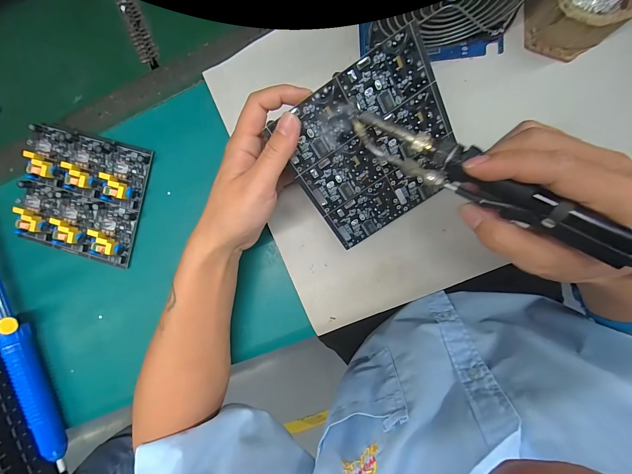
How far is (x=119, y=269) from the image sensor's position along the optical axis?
0.341 metres

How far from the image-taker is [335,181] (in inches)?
10.41

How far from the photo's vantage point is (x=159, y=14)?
33.1cm

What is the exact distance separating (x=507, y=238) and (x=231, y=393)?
48.57 inches

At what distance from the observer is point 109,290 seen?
1.132 feet

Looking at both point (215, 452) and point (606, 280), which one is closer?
point (606, 280)

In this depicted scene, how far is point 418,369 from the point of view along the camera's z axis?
0.304 meters

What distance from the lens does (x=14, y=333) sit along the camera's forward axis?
1.126 ft

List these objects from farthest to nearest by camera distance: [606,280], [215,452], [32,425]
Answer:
[32,425] → [215,452] → [606,280]

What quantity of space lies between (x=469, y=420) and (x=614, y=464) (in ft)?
0.282

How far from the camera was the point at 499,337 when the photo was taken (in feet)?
1.084

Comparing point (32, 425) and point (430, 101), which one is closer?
point (430, 101)

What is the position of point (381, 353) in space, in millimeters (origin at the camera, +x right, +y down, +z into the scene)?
(82, 144, 369)

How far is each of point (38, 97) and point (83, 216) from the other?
0.509ft

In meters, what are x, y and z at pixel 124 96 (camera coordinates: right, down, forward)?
(-0.215, -0.159, 0.335)

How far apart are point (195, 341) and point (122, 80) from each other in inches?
12.02

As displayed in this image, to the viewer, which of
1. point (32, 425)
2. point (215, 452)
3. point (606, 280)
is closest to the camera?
point (606, 280)

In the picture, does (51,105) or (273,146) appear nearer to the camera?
(273,146)

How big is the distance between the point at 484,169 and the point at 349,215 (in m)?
0.130

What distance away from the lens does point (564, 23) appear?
25.1 centimetres

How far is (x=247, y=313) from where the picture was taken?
336 millimetres

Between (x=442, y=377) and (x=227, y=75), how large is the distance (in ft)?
1.265

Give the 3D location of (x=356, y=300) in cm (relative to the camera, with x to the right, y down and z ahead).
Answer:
(4.3, 6.8, 31.7)
